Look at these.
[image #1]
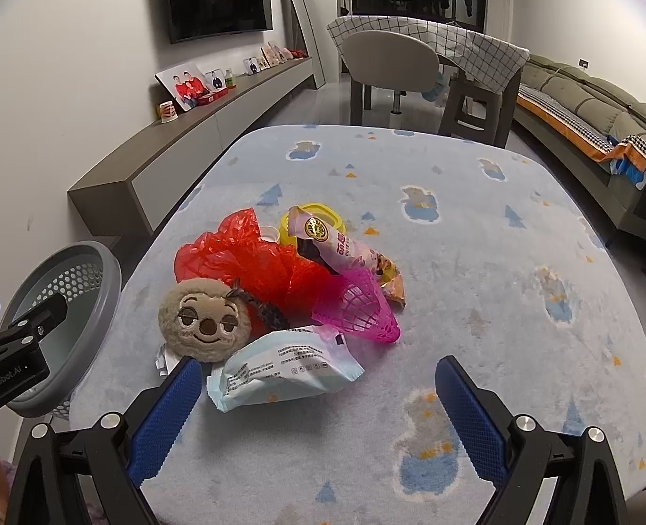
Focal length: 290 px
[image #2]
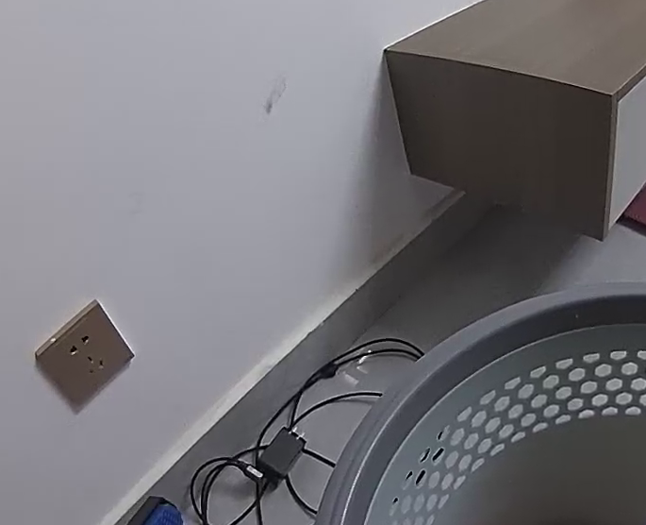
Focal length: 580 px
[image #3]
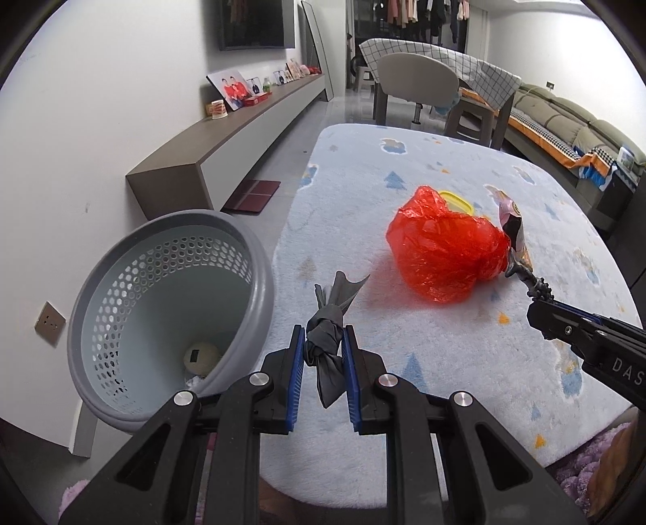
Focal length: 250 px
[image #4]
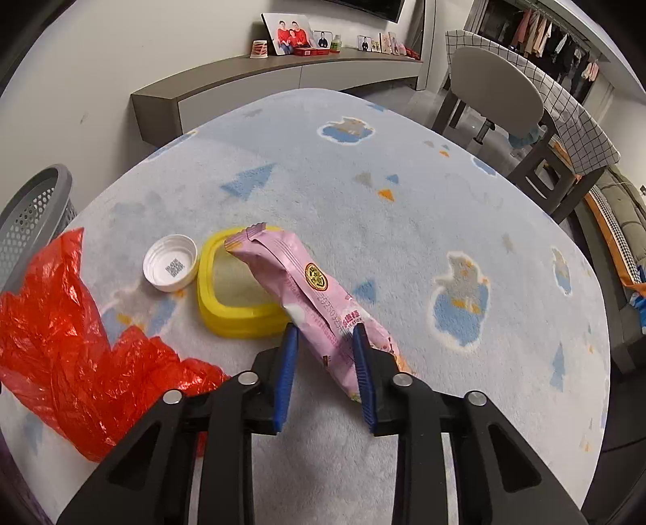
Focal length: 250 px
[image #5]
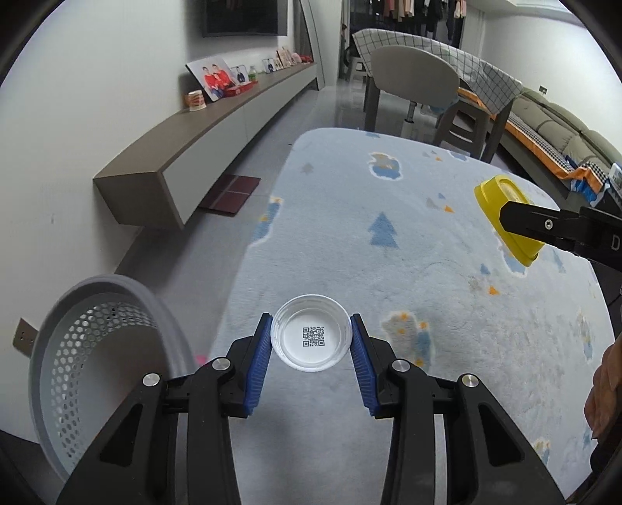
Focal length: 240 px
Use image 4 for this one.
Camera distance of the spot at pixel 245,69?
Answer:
56.4 centimeters or so.
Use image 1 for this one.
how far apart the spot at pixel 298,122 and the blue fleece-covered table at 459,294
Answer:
It's about 197.2 centimeters.
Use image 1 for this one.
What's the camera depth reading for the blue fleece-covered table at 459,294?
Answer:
Maybe 26.7 centimeters.
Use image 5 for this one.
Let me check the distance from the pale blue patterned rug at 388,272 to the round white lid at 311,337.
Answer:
About 13.6 centimeters.
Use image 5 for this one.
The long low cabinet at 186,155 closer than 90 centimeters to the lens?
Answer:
yep
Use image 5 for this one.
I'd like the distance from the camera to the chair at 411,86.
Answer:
67.9 centimeters from the camera.
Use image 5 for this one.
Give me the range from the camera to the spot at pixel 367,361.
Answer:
Estimated at 8.3 centimeters.
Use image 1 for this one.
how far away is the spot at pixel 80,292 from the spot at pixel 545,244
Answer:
approx 72.4 centimeters
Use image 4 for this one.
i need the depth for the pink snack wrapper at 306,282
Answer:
About 11.5 centimeters from the camera.
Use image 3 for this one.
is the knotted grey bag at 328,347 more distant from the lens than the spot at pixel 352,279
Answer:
nope
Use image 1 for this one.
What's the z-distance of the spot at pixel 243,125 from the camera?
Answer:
Approximately 127.8 centimeters.
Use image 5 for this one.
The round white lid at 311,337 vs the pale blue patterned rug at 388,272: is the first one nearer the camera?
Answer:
yep
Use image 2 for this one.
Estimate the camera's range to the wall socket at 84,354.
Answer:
The camera is 57.0 centimeters from the wall socket at 84,354.
